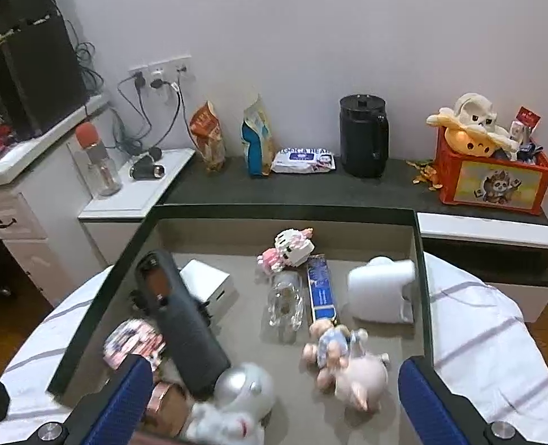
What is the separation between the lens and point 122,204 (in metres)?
1.052

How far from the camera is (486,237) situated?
0.779 m

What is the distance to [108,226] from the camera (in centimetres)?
105.6

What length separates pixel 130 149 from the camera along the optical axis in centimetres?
128.9

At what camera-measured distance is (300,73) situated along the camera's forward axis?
101.6 centimetres

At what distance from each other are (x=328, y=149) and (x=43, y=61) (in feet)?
3.357

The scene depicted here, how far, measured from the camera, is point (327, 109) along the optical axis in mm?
1073

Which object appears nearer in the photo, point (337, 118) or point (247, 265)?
point (247, 265)

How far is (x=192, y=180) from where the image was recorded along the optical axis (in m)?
1.156

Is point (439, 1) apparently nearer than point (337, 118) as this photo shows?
Yes

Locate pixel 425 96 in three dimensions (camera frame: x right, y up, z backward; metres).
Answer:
(0.463, 0.403, -0.959)

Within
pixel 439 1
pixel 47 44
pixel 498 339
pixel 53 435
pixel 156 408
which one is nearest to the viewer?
pixel 53 435

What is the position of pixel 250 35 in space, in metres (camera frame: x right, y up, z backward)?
(-0.071, 0.584, -0.969)

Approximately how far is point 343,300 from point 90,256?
3.585 ft

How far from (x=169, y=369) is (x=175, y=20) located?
3.551 ft

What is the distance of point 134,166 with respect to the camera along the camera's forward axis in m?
1.132

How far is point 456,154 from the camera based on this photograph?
2.632ft

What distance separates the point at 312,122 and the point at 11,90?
1.004 meters

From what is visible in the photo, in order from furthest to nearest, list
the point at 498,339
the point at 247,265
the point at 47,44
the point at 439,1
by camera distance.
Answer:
the point at 47,44, the point at 439,1, the point at 247,265, the point at 498,339

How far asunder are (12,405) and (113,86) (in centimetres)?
120.9

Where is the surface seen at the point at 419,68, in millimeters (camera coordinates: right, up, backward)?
(429, 476, -911)

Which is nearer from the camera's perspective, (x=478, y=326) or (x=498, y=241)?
(x=478, y=326)

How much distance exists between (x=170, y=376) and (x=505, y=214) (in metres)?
0.951
